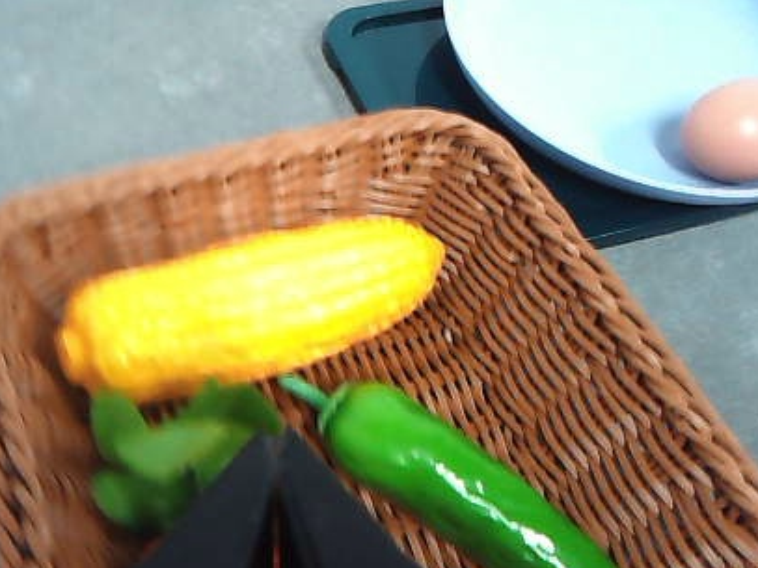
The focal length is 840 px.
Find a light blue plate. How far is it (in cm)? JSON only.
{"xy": [595, 17], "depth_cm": 45.1}
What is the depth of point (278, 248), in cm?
27.6
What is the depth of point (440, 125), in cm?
31.0
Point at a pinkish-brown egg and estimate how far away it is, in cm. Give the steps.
Position in the image: (749, 129)
Edge pixels: (750, 79), (750, 179)
Apparent size = 179 - 79 = 100 px
Real size: about 4.6 cm
Distance = focal length * real size / apparent size = 840 * 4.6 / 100 = 38.6 cm
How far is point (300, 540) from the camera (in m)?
0.094
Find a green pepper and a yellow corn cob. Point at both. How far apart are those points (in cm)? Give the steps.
Green pepper: pixel (380, 434), depth: about 25.6 cm
Yellow corn cob: pixel (256, 306), depth: about 26.3 cm
Gap in the image plane: about 5.4 cm
Depth gap = 26.3 - 25.6 = 0.7 cm
Distance = sqrt(gap in the image plane^2 + depth gap^2) = sqrt(5.4^2 + 0.7^2) = 5.4 cm
